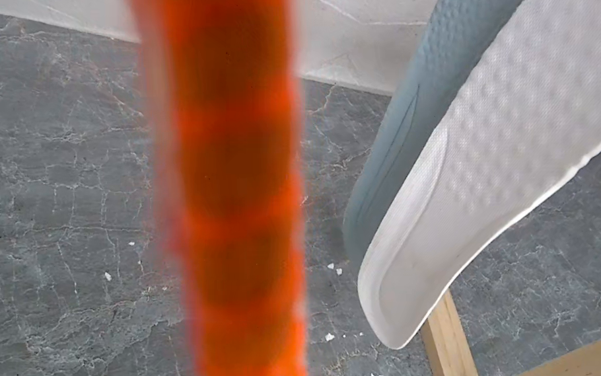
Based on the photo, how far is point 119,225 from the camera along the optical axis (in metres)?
0.294

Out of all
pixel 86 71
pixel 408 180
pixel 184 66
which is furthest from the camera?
pixel 86 71

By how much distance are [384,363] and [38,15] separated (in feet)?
1.307

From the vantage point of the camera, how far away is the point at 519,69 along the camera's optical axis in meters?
0.194

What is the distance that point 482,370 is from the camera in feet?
1.124

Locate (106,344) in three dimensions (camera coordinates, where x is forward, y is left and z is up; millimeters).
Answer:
(249, 113, -85)

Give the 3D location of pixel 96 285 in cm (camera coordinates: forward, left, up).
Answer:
(26.6, 12.7, -5.6)

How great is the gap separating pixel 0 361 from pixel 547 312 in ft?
1.379

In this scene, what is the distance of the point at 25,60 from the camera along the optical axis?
1.125 ft

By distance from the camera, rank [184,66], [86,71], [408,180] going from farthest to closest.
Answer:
[86,71] > [408,180] > [184,66]

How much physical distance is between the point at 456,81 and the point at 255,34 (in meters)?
0.193

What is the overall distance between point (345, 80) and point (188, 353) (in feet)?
1.132

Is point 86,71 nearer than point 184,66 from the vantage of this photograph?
No

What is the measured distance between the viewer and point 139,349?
9.99 inches

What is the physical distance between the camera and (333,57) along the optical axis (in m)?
0.498

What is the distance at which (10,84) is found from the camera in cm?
32.4

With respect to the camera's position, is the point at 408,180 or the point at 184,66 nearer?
the point at 184,66

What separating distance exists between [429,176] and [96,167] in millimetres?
230

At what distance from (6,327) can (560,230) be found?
0.504m

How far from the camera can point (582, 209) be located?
0.530 m

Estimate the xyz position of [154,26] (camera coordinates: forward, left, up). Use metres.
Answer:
(0.049, 0.017, 0.017)

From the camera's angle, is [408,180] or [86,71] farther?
[86,71]

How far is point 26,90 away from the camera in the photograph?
327 millimetres
